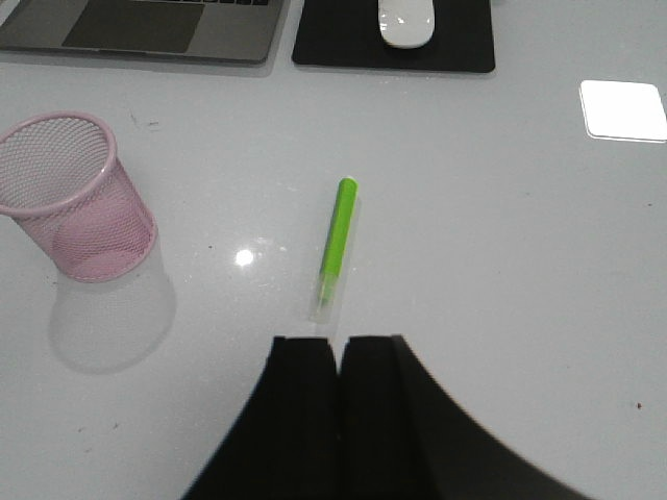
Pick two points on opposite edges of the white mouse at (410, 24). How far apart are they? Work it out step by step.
Physical size ≈ 5.6 cm
Edge pixels: (379, 24), (434, 24)
Size in pixels = 434 - 379 = 55 px
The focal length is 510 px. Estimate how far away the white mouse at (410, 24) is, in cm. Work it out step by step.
Distance = focal length * physical size / size in pixels = 510 * 5.6 / 55 = 51.9 cm
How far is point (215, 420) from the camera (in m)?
0.342
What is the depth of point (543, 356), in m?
0.359
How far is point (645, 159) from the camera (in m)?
0.455
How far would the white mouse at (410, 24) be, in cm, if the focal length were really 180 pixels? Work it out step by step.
Distance = focal length * physical size / size in pixels = 180 * 5.6 / 55 = 18.3 cm
